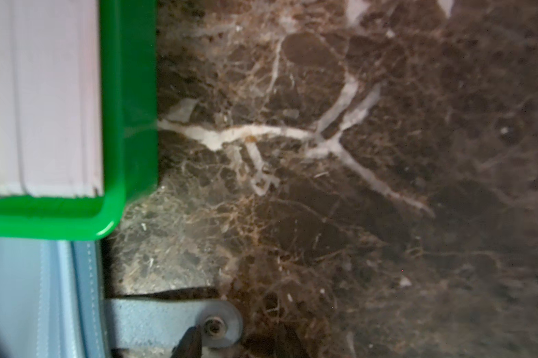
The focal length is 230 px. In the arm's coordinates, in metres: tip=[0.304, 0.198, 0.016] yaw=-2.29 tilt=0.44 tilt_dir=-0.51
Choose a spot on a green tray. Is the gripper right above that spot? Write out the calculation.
Green tray: pixel (20, 216)
Spot straight below the gripper: (239, 330)
Gap right in the picture ≈ -0.056 m
Gap up in the picture ≈ 0.048 m
Picture right, in the arm's axes = (cos(yaw), sin(yaw)) = (cos(-2.29), sin(-2.29)) = (-0.659, -0.752)
Picture up, in the arm's axes = (-sin(yaw), cos(yaw)) = (0.752, -0.659)
Move = gap right * picture right + gap up * picture up = -0.056 * (-0.659, -0.752) + 0.048 * (0.752, -0.659) = (0.073, 0.010) m
Target = tip + move = (0.304, 0.198) + (0.073, 0.010) = (0.377, 0.208) m
Length of the move = sqrt(0.073^2 + 0.010^2) = 0.074 m
Lined up (within 0.02 m)? 0.074 >= 0.02, so no
